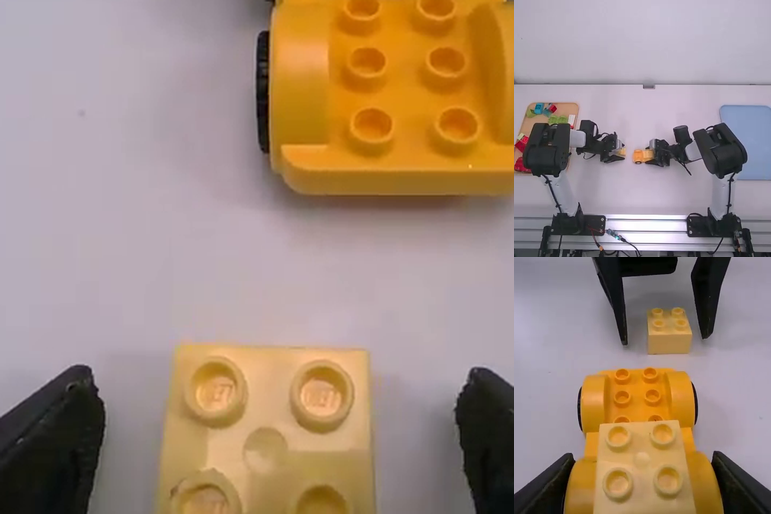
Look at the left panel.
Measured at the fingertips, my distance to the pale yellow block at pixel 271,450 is 12 mm.
